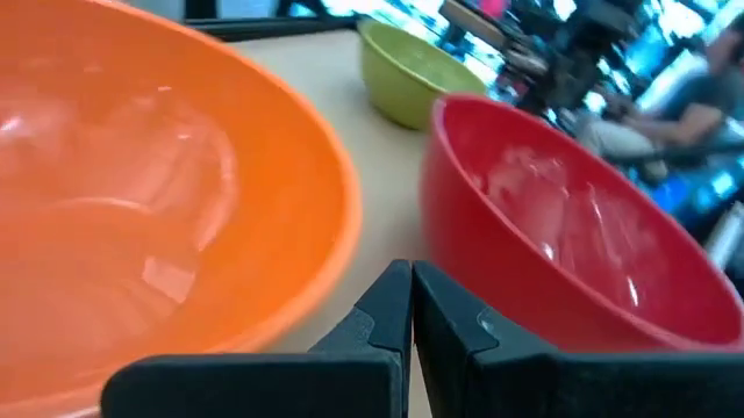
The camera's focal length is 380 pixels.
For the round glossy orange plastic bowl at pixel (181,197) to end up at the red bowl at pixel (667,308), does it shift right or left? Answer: right
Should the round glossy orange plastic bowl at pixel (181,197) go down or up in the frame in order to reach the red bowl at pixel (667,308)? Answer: down
